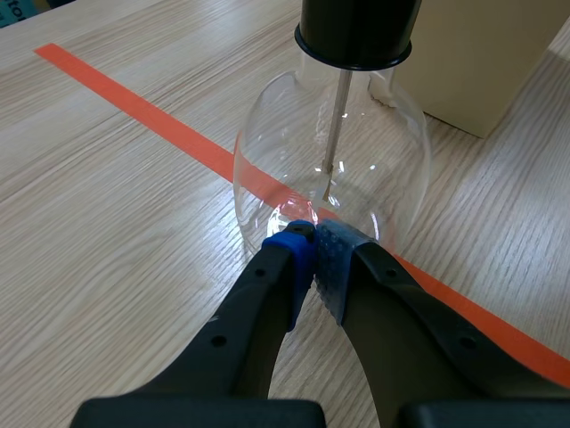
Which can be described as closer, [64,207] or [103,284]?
[103,284]

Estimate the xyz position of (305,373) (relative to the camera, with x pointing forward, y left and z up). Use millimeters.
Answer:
(166, -9, -72)

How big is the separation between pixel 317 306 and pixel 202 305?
0.06m

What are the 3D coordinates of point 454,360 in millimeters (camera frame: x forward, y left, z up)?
(62, -30, -25)

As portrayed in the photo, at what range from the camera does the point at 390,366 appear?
0.09m

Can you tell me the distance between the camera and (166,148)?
24.9 cm

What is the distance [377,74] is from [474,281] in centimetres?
13.4

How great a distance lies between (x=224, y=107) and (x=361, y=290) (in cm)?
22.0

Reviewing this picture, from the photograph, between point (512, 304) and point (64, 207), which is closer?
point (512, 304)

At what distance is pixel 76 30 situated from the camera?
34.0 centimetres

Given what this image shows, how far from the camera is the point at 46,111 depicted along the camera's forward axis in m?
0.27

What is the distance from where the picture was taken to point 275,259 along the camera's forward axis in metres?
0.10

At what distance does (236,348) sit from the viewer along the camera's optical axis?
0.07 metres

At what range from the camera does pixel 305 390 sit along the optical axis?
16.2 cm

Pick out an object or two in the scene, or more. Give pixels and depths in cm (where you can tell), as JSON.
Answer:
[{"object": "beige box", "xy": [482, 62], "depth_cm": 22.9}, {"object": "glass", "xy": [329, 169]}]

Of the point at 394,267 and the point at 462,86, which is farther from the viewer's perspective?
the point at 462,86

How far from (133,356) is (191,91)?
0.686 feet

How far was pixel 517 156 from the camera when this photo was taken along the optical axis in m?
0.25
